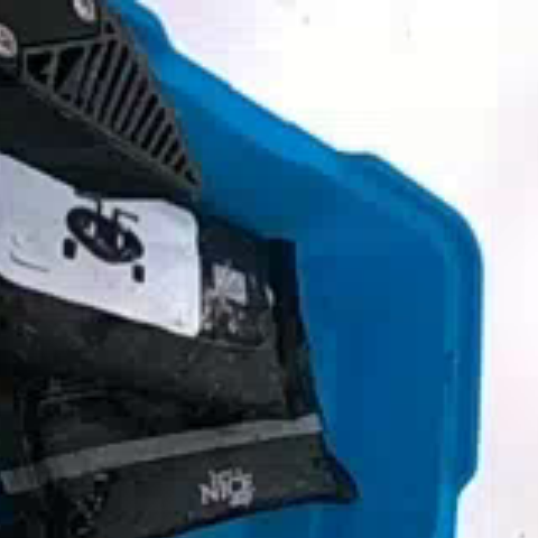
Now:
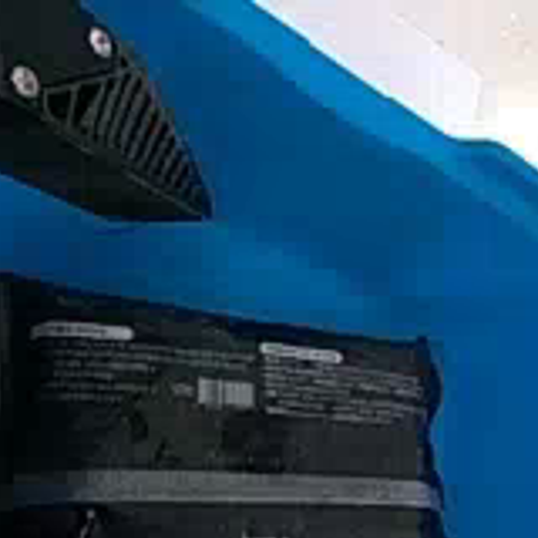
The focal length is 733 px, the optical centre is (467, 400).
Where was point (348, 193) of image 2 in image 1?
[259, 192]
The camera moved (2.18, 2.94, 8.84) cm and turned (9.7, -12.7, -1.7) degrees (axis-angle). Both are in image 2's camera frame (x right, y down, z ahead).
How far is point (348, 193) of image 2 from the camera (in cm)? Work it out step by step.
Same point in image 1: (259, 192)
Lens distortion: small
Without the rotation = (259, 192) rotated by (-9.7, 12.7, 1.7) degrees = (435, 323)
Shift in y = 323 - 193 = 130 px
Pixels from centre = 323 - 400 = -77 px
Depth = (focal length * move down - pixels from centre * move ahead) / shift = (733 * 2.94 - (-77) * 8.84) / 130 = (2155.02 - (-680.68)) / 130 = 2835.7 / 130 = 21.8 cm
